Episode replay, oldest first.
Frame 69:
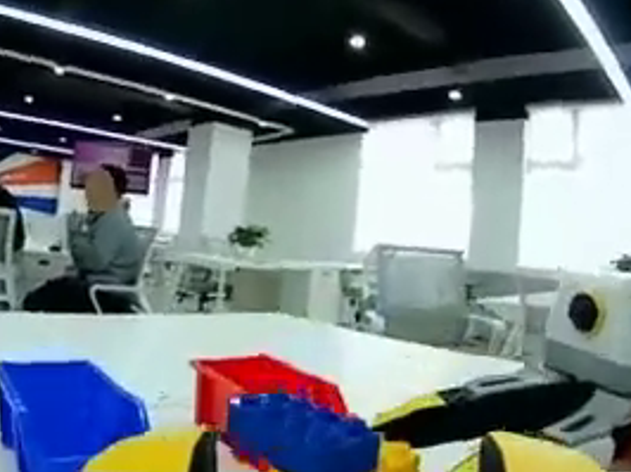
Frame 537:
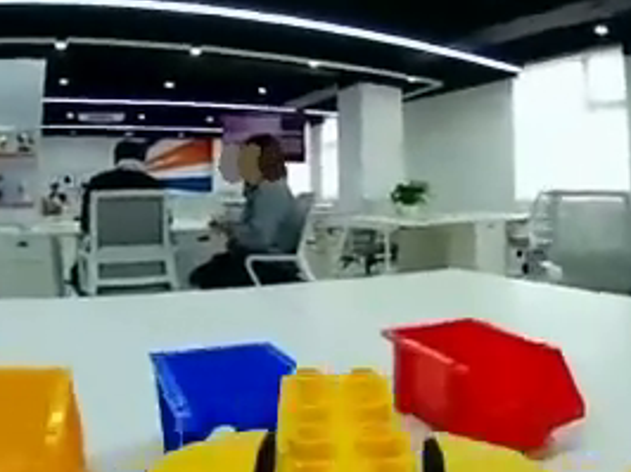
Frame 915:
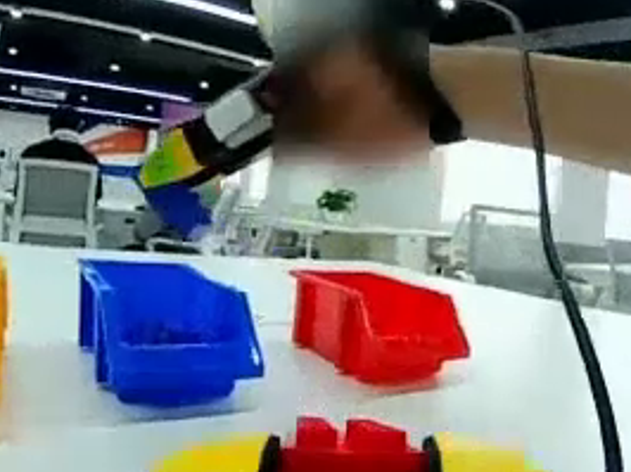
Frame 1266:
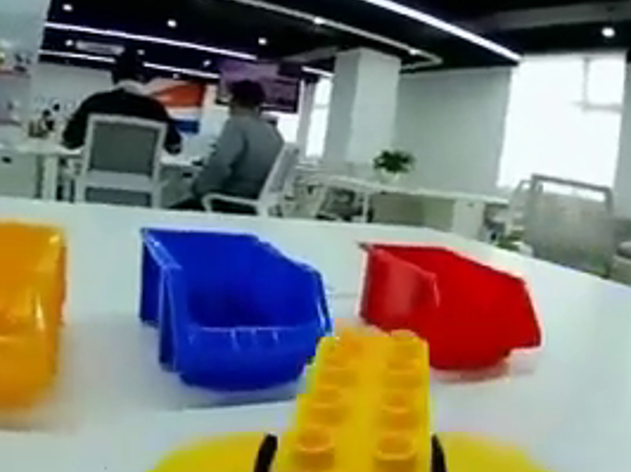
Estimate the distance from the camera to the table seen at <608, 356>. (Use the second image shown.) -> Maybe 0.58 m.
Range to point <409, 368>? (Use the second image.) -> I'd say 0.46 m.
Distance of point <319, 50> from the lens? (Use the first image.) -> I'd say 4.33 m.
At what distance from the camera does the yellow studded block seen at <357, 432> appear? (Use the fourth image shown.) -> Somewhere near 0.10 m.
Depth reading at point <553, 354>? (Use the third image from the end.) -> 0.40 m, roughly.
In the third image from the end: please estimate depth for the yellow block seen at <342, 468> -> Its depth is about 0.10 m.
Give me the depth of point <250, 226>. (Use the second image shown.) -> About 2.67 m from the camera.
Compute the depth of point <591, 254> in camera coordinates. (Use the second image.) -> Depth: 2.03 m.
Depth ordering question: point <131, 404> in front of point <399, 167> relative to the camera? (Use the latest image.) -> Yes.
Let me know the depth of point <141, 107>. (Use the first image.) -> Close to 5.52 m.
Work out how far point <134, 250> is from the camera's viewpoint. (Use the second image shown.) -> 2.55 m.
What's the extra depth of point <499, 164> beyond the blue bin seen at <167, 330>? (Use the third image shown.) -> Depth difference is 4.53 m.
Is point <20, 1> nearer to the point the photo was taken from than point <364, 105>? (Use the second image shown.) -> Yes.
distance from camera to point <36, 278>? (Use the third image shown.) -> 0.66 m from the camera.
